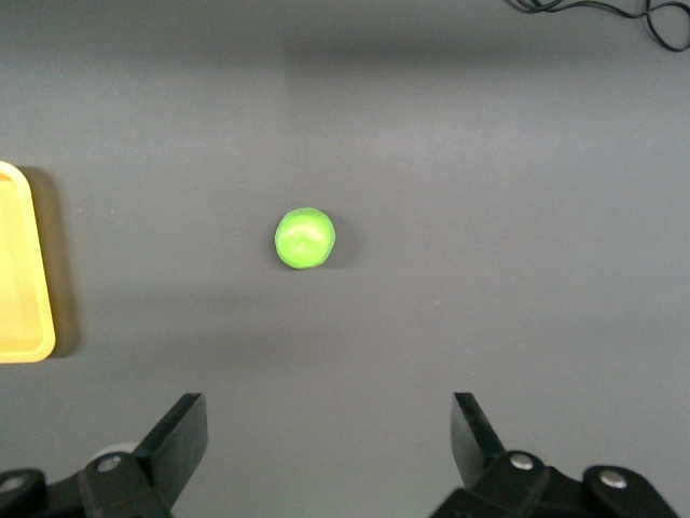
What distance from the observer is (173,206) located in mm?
550

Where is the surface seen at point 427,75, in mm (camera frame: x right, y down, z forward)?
(101, -236, 528)

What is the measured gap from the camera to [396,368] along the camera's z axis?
0.599m

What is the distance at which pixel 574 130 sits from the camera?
0.544 meters

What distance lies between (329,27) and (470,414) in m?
0.517

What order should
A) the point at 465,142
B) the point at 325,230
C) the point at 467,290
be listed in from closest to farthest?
1. the point at 325,230
2. the point at 465,142
3. the point at 467,290

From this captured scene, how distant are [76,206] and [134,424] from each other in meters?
0.320

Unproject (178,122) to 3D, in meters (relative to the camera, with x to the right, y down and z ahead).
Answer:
(-0.217, -0.177, 0.531)

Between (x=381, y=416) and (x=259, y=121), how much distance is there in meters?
0.445

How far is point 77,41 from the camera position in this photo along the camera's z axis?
1.675 ft

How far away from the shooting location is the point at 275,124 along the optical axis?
53.5cm

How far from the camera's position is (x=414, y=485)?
0.634 meters

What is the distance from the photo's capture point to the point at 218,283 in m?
0.570

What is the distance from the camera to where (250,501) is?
632 millimetres

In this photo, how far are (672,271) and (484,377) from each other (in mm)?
302

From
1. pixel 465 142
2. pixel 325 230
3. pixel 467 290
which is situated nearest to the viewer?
pixel 325 230

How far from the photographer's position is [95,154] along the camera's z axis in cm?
53.5

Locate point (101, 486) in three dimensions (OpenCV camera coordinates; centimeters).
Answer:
(-5.8, 5.3, 9.7)

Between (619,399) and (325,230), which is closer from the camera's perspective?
(325,230)

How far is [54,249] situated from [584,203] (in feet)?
2.359

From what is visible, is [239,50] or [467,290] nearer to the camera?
[239,50]

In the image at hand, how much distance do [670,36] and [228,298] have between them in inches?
26.27

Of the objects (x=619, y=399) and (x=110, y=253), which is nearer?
(x=110, y=253)
